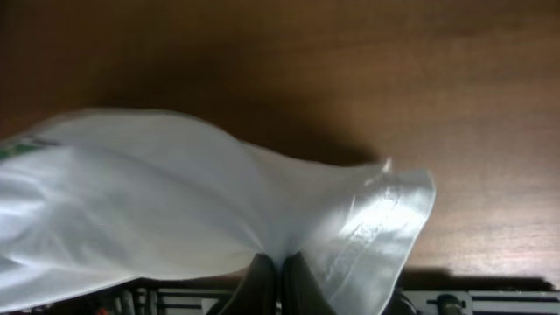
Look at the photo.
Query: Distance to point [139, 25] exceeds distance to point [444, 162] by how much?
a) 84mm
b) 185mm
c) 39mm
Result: a
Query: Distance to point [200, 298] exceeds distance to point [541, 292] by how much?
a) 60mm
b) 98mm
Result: b
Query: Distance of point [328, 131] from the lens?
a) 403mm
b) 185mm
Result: a
